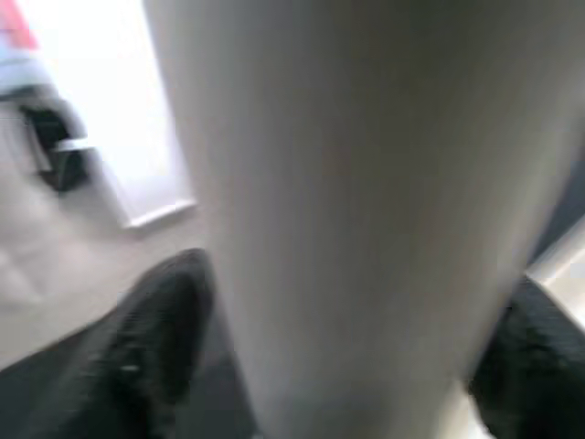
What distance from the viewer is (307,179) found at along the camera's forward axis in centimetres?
4.9

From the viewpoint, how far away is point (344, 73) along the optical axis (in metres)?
0.041

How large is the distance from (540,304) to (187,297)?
66 mm

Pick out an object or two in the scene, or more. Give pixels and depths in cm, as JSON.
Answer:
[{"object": "leg", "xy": [366, 202], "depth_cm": 4.9}]

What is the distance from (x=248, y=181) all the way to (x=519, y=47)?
3.6cm

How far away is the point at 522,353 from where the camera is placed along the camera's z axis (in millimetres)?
64

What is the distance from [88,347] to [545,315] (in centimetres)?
7.7

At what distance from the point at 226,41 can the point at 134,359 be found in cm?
5.1

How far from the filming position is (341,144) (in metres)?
0.046

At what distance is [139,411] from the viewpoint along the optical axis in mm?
62

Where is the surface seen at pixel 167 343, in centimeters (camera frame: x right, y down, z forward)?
(-2.4, 2.4, 6.9)

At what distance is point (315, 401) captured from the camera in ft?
0.214

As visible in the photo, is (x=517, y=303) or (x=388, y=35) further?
(x=517, y=303)

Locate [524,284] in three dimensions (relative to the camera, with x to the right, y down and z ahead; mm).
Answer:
(43, 12, 69)

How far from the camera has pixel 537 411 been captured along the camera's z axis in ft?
0.204

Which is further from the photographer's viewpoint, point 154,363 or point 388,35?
point 154,363

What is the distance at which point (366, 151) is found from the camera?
0.046 metres
